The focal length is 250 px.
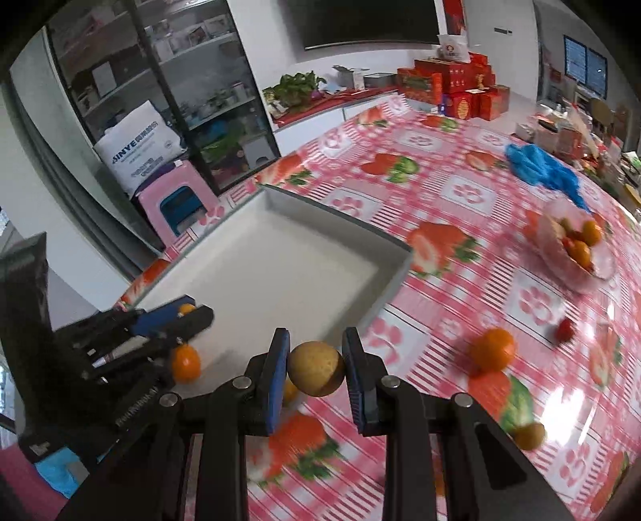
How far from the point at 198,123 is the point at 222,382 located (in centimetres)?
136.6

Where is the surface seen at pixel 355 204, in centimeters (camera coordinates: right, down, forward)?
(5.3, -8.8, 30.4)

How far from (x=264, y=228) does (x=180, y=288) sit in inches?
5.21

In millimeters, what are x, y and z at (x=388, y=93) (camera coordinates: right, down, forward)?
(596, -1449, 1524)

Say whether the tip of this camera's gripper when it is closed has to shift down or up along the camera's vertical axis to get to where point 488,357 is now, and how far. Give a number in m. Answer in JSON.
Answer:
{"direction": "down", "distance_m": 0.025}

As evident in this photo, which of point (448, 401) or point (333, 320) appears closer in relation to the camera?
point (448, 401)

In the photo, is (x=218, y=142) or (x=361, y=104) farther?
(x=361, y=104)

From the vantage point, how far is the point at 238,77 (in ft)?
3.290

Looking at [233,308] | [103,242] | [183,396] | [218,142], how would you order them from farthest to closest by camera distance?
[218,142] → [103,242] → [233,308] → [183,396]

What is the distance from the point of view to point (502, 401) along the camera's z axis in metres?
0.136

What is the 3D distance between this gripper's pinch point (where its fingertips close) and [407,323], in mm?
107

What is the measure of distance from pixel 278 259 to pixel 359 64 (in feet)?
7.017

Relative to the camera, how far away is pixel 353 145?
0.397 meters

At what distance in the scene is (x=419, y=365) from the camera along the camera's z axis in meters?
0.176

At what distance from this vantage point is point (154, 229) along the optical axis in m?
0.934

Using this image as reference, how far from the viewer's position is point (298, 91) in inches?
51.76

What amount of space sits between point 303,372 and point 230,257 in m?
0.221

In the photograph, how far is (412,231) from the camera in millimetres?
260

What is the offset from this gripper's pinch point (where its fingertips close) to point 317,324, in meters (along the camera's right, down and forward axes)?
(0.002, 0.008, 0.085)

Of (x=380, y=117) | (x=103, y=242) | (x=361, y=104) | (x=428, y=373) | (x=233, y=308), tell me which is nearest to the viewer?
(x=428, y=373)

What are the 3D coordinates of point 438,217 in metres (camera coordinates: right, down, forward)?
(0.149, -0.068, 0.263)

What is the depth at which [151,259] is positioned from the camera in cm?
99.5

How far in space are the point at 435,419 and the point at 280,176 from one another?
0.353 m

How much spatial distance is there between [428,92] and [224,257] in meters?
1.980

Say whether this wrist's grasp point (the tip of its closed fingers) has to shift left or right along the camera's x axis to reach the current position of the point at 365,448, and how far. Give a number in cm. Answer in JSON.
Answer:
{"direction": "right", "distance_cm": 3.7}

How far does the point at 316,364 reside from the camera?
0.101 meters

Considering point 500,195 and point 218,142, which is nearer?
point 500,195
